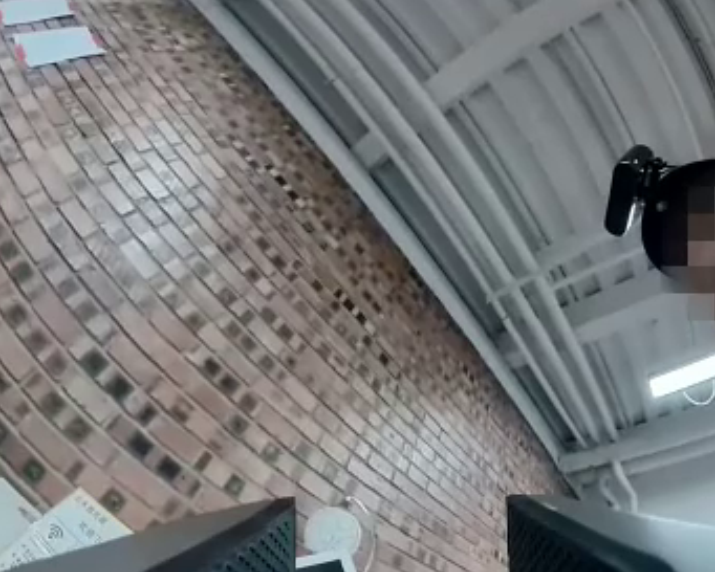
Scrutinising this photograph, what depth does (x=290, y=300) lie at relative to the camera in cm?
101.3

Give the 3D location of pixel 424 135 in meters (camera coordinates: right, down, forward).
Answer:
(0.339, -0.819, 1.635)

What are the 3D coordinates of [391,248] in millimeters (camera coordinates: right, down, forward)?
(167, -194, 1614)

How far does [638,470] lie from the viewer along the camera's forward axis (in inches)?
68.45

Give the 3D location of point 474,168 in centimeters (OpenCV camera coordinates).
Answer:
(55.9, -59.3, 147.6)

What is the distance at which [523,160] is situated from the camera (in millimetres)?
1719

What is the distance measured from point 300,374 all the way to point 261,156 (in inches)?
34.18

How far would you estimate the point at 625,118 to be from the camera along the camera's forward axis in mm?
1340

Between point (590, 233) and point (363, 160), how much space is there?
1390 mm

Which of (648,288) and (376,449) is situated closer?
(376,449)

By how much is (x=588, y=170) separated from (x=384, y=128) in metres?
1.204

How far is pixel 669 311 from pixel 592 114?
1.332 meters

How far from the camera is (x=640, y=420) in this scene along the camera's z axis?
2.065 metres

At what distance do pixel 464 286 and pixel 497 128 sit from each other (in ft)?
3.542

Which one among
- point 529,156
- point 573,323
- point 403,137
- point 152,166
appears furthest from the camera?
point 573,323

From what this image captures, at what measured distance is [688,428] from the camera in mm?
1579

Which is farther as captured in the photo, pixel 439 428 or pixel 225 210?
pixel 439 428

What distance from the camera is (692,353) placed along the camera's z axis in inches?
63.55

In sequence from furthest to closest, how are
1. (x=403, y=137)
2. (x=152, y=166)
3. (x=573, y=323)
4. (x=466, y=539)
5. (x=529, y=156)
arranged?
(x=573, y=323), (x=529, y=156), (x=403, y=137), (x=466, y=539), (x=152, y=166)

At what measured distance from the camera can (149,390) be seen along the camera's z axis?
62.6 cm

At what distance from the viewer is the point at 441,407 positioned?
1297mm

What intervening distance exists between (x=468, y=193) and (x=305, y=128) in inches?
37.06

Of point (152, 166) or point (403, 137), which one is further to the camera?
point (403, 137)
